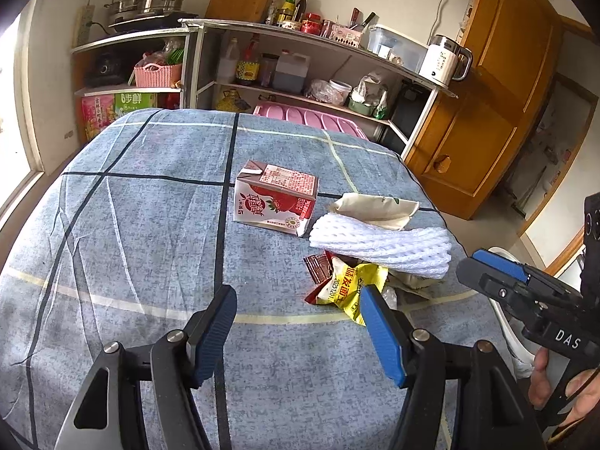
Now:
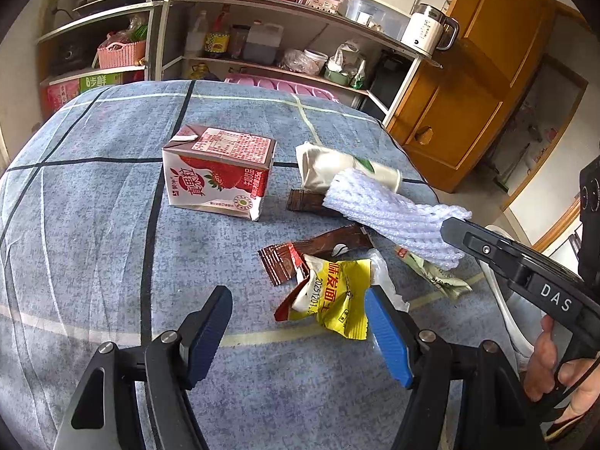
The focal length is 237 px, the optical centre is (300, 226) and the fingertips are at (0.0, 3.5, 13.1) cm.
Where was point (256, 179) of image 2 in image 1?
[305, 206]
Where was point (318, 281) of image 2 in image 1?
[336, 281]
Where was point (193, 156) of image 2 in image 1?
[260, 186]
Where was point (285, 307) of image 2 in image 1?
[312, 298]
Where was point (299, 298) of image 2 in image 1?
[322, 292]
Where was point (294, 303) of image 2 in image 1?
[319, 295]
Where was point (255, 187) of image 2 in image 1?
[304, 211]
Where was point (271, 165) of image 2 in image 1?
[316, 196]
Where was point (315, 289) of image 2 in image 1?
[333, 286]
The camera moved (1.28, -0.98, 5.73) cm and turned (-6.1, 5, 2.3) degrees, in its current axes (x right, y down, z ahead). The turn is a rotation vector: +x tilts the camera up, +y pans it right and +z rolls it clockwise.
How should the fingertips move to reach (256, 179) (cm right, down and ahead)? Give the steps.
Match in image 1: (305, 206)
Lens distortion: small
Corrected for the turn = (305, 206) rotated by (6.1, -5, -2.3) degrees = (283, 180)
Disparity in x = 283 - 256 = 27 px
Pixels from centre = 283 - 300 = -17 px
Depth = (focal length * move right - pixels from centre * move ahead) / disparity = (237 * 1.28 - (-17) * 5.73) / 27 = (303.36 - (-97.41)) / 27 = 400.77 / 27 = 14.8 cm
Right of the camera = (x - centre x) * depth / focal length = (256 - 300) * 14.8 / 237 = -2.7 cm
Down from the camera = (y - centre y) * depth / focal length = (179 - 226) * 14.8 / 237 = -2.9 cm
Offset = (right, down, depth) - fingertips = (-2.7, -2.9, 14.8) - (0.0, 3.5, 13.1) = (-2.7, -6.4, 1.7) cm
Would closing now pinch that exact spot? no
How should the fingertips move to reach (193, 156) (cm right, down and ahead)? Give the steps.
Match in image 1: (260, 186)
Lens distortion: too large to triangulate
Depth ≈ 12.5 cm
Right of the camera ≈ -6.3 cm
Down from the camera ≈ -4.2 cm
Offset = (right, down, depth) - fingertips = (-6.3, -4.2, 12.5) - (0.0, 3.5, 13.1) = (-6.3, -7.7, -0.6) cm
Would closing now pinch that exact spot? no
